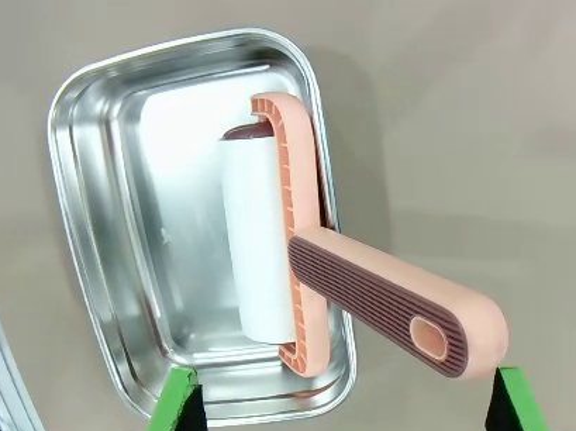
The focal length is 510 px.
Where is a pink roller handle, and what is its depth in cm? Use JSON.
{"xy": [454, 328], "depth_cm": 13.5}
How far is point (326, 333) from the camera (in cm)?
24.2
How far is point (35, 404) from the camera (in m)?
0.310
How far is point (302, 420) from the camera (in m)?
0.315
